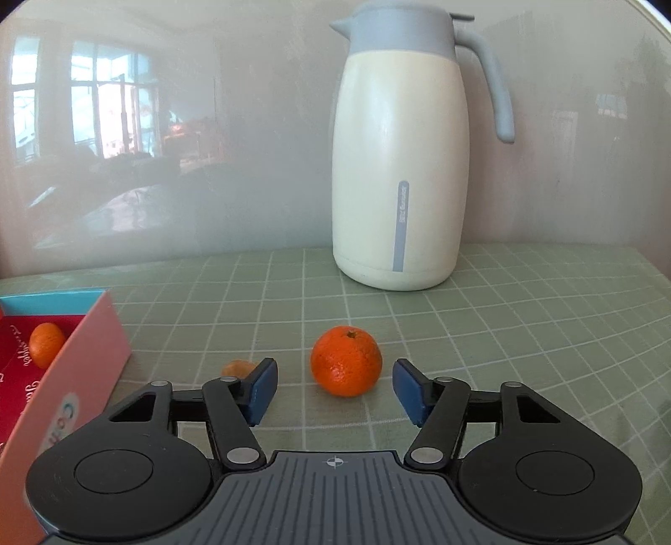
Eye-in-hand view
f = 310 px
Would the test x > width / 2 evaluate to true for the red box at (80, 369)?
No.
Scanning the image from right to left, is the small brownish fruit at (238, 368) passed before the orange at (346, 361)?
No.
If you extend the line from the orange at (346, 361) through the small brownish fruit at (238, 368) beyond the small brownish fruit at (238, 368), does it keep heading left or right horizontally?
Left.
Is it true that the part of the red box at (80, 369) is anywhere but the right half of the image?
Yes.
